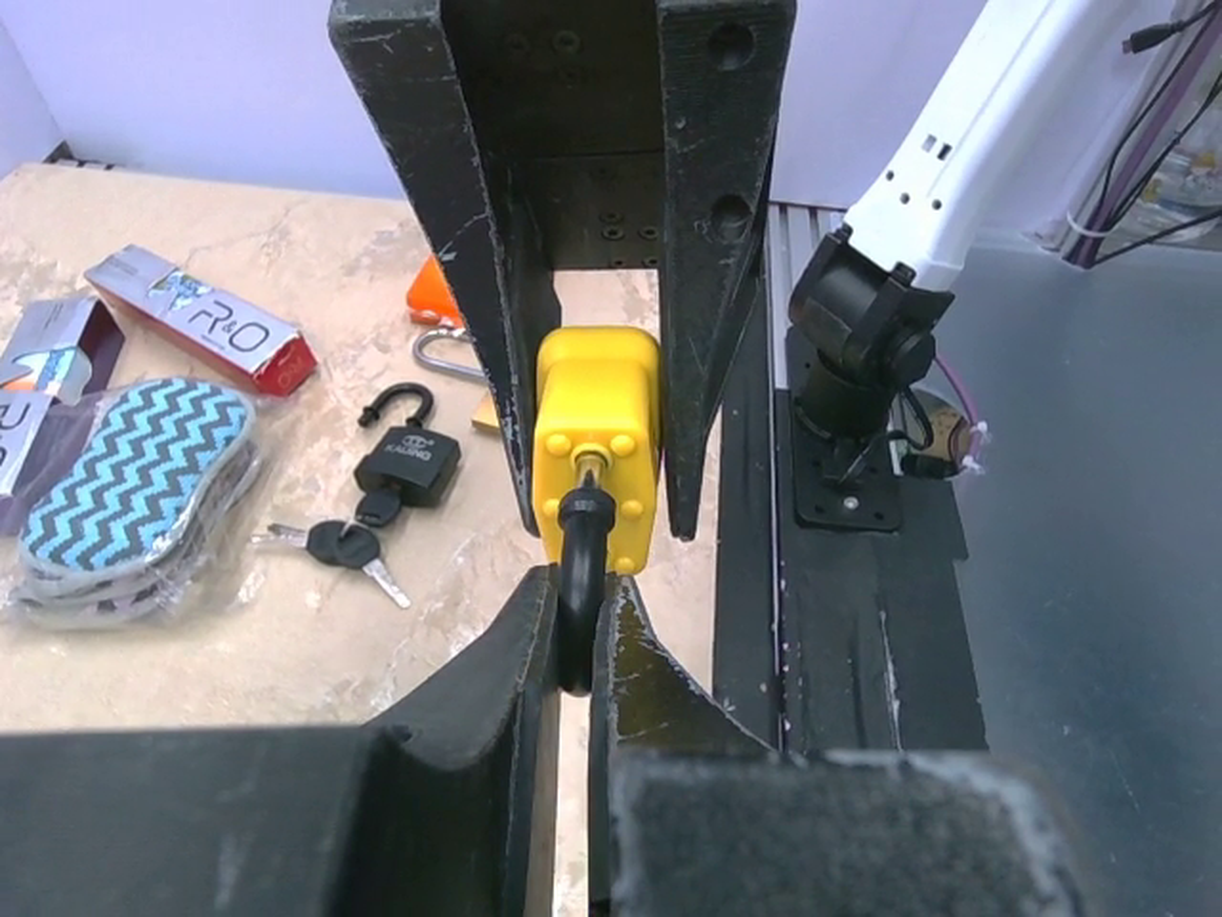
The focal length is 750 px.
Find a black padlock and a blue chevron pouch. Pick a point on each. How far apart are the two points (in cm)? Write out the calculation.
Black padlock: at (409, 469), depth ≈ 47.6 cm
Blue chevron pouch: at (167, 463), depth ≈ 43.3 cm
Offset in the image plane ≈ 13.1 cm
Depth offset = 47.6 - 43.3 = 4.3 cm
Straight-line distance = sqrt(offset in the image plane^2 + depth offset^2) = sqrt(13.1^2 + 4.3^2) = 13.8 cm
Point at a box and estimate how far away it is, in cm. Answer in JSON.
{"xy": [243, 342], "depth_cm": 52.4}
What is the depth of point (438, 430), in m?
0.54
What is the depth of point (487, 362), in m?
0.17
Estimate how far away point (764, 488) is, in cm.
52.2
